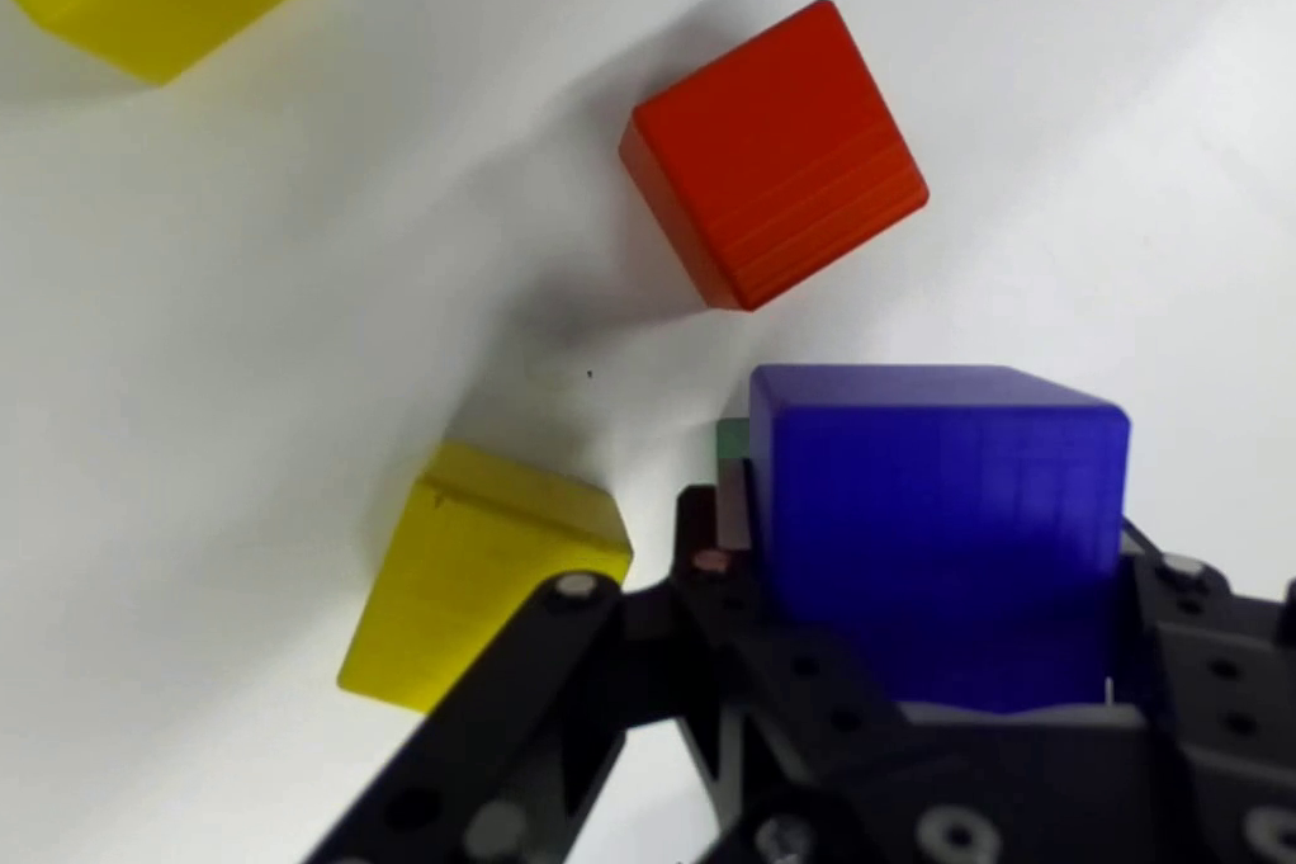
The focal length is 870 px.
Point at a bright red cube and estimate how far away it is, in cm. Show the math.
Position in the image: (772, 161)
Edges: (714, 60), (831, 262)
Apparent span = √((831 − 714)² + (262 − 60)²) = 233 px
Real span ≈ 4.9 cm
Distance = focal length × real span / apparent span = 870 × 4.9 / 233 = 18.3 cm
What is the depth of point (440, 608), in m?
0.184
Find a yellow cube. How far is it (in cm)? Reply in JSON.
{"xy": [474, 586], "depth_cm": 18.4}
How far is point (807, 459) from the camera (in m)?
0.120
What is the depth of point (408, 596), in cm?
18.2
